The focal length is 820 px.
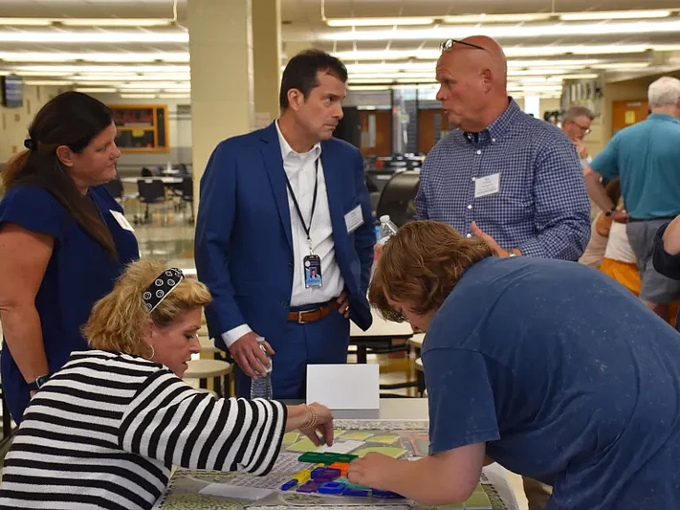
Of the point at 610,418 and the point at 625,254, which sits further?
the point at 625,254

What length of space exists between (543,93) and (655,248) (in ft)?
92.0

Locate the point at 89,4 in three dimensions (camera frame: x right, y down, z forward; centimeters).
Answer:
(-311, -311, 1027)

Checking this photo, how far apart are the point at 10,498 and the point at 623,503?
1158 mm

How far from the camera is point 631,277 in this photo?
17.8ft

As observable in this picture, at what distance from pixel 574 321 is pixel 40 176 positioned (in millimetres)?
1553

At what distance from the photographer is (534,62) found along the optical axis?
1773cm

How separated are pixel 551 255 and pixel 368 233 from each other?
2.24 feet

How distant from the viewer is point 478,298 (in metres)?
1.44

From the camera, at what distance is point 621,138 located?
5.38 meters

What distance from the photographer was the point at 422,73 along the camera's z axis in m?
21.4

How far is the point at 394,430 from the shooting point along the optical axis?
6.72 feet

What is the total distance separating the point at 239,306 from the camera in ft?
8.80

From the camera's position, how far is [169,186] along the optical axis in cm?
1857

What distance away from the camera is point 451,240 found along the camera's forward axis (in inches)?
61.0

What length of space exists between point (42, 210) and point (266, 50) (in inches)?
293

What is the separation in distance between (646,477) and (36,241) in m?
1.63

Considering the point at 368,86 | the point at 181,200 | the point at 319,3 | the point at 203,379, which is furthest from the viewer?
the point at 368,86

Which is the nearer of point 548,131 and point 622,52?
point 548,131

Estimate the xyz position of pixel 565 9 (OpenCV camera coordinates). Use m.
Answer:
(2.96, -3.22, 10.76)

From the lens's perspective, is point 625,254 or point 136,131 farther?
point 136,131

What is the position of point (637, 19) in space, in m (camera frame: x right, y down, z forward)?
(4.30, -3.40, 11.84)

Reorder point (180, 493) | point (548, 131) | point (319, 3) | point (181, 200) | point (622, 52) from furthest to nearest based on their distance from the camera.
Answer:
1. point (181, 200)
2. point (622, 52)
3. point (319, 3)
4. point (548, 131)
5. point (180, 493)
